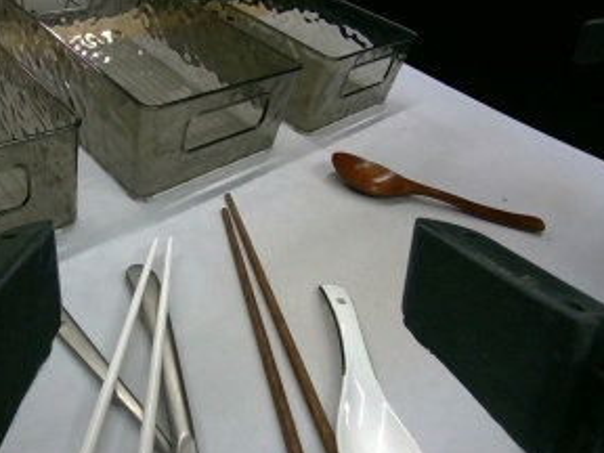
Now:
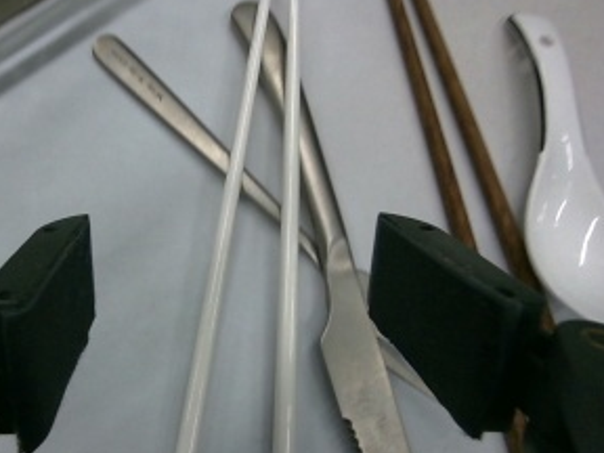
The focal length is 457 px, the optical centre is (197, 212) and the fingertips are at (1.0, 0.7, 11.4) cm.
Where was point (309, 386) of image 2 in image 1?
out of view
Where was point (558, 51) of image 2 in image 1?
[349, 307]
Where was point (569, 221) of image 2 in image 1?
[368, 424]
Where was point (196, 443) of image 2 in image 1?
out of view
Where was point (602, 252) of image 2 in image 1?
[395, 450]
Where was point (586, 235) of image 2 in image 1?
[380, 435]
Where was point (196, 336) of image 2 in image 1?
out of view
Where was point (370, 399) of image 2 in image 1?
out of view
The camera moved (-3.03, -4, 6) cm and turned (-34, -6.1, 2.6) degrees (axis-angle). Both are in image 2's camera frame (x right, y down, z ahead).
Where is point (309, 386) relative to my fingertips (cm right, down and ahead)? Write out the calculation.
Same point in image 1: out of view, so can't triangulate
Estimated depth ≈ 16.1 cm
Right of the camera = (x - centre x) × depth / focal length = (309 - 197) × 16.1 / 457 = 3.9 cm
Down from the camera = (y - centre y) × depth / focal length = (386 - 212) × 16.1 / 457 = 6.1 cm
From the fingertips = (right, down, depth) - fingertips = (3.9, 6.1, 16.1) - (1.0, 0.7, 11.4) = (2.9, 5.4, 4.7) cm
Between the fingers? no
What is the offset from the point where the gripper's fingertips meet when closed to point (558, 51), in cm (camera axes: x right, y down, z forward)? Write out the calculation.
Same point in image 1: (349, 307)
Lens distortion: small
Corrected for the turn = (349, 307) rotated by (34, 6.1, -2.6) degrees = (416, 13)
Parallax in x = 416 - 558 = -142 px
Pixels from centre = 416 - 197 = 219 px
Depth = (focal length × move right - pixels from centre × move ahead) / parallax = (457 × (-3.03) - 219 × 6) / (-142) = (-1384.71 - 1314) / (-142) = -2698.71 / (-142) = 19.0 cm
Right of the camera ≈ 15.3 cm
Down from the camera ≈ -6.7 cm
From the fingertips = (right, down, depth) - fingertips = (15.3, -6.7, 19.0) - (1.0, 0.7, 11.4) = (14.3, -7.4, 7.6) cm
Between the fingers? no
